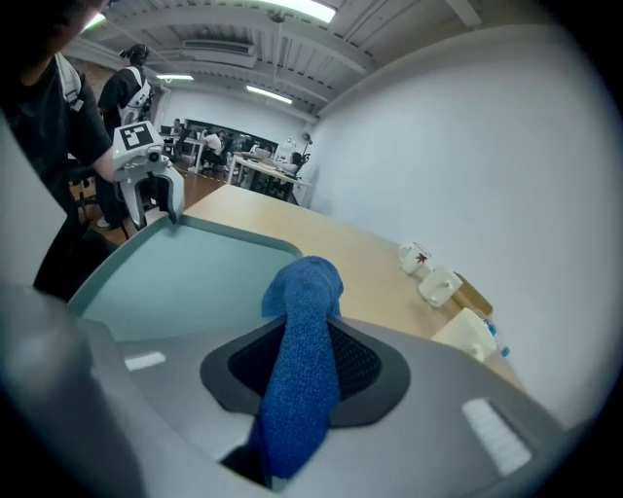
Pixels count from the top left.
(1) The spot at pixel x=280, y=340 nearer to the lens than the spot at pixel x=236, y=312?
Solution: Yep.
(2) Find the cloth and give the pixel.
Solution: x=303, y=340
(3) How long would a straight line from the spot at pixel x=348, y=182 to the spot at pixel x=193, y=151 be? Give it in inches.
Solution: 153.5 inches.
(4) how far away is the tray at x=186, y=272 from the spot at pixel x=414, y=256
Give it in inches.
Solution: 21.5 inches.
